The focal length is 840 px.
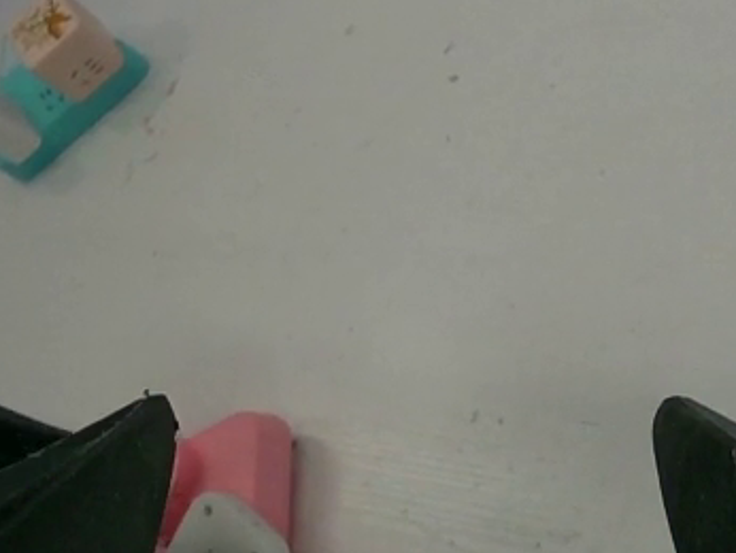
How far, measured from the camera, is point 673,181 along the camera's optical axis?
450mm

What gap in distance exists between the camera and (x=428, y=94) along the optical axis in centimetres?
55.9

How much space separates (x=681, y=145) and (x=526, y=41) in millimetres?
134

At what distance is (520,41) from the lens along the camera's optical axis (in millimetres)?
541

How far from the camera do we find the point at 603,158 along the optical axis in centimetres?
47.7

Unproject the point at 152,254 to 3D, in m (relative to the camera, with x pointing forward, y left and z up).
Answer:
(0.620, 0.156, 0.016)

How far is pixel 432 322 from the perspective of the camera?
48.5cm

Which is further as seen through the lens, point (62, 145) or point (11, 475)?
point (62, 145)

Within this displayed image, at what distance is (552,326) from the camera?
44.9cm

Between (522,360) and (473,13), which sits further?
(473,13)

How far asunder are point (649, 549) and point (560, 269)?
15.8 centimetres

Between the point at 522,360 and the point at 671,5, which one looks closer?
the point at 522,360

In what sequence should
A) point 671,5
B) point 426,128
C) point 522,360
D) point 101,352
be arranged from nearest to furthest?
1. point 522,360
2. point 671,5
3. point 426,128
4. point 101,352

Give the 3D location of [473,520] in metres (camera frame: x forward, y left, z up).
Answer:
(0.424, -0.054, -0.126)

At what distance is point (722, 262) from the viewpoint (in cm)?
41.9

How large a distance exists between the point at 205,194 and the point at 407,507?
0.945 feet

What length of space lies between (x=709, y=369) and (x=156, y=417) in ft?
1.073

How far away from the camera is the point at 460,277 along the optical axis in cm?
48.8

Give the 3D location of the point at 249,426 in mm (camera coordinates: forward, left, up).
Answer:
(452, 63, -81)

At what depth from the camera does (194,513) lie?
17.19 inches

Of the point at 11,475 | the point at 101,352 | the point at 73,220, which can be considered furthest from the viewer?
the point at 73,220

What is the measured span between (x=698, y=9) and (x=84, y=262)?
1.532 ft

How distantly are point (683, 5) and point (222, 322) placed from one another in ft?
1.148
